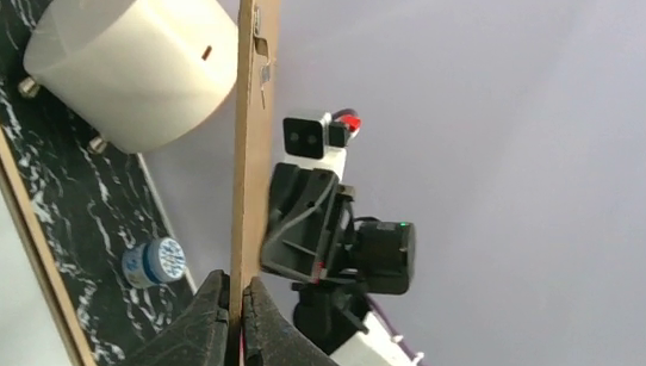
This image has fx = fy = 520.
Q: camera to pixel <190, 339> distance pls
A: Around 8.8 cm.
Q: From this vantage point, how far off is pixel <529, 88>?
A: It's about 71.5 cm away.
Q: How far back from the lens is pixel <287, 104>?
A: Roughly 79.9 cm from the viewpoint.
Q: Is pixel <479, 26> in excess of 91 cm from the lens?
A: No
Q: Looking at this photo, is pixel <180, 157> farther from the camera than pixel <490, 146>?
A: Yes
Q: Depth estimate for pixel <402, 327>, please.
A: Estimated at 83.8 cm.
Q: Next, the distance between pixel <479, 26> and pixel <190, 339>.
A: That's roughly 69.9 cm.
